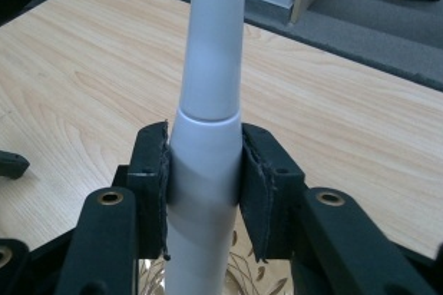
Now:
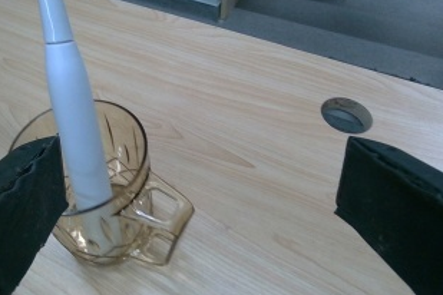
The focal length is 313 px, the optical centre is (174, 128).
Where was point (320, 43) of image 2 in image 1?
[406, 57]
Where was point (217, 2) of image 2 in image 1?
[289, 3]
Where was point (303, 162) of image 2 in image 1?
out of view
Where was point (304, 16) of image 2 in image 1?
[388, 24]
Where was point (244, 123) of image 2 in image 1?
[366, 189]
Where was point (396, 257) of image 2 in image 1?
on the gripper
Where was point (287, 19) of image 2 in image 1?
[367, 26]
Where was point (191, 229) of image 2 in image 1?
out of view
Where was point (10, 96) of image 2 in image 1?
[81, 119]
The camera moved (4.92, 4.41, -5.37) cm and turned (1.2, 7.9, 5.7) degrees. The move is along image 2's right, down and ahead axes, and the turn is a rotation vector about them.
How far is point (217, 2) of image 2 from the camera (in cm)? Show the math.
In image 1: (289, 3)
Lens distortion: small
Corrected for the turn = (289, 3) rotated by (-1.2, -7.9, -5.7) degrees = (230, 7)
Shift in x = 230 - 217 = 13 px
Pixels from centre = 230 - 174 = 56 px
Depth = (focal length × move right - pixels from centre × move ahead) / shift = (313 × 4.92 - 56 × (-5.37)) / 13 = (1539.96 - (-300.72)) / 13 = 1840.68 / 13 = 141.6 cm
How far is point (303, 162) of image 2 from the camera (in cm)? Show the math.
In image 1: out of view, so can't triangulate
Depth ≈ 28.1 cm
